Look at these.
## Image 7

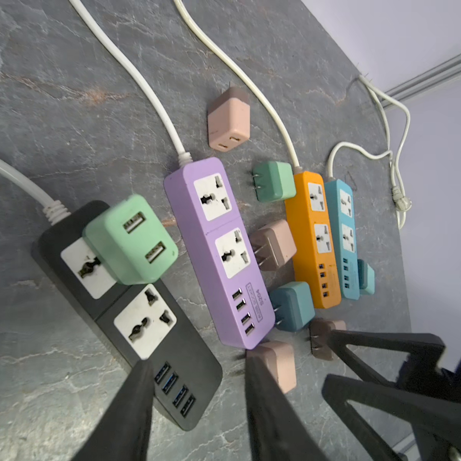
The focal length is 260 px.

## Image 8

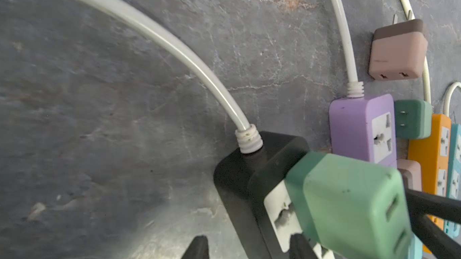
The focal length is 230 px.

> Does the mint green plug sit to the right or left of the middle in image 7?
left
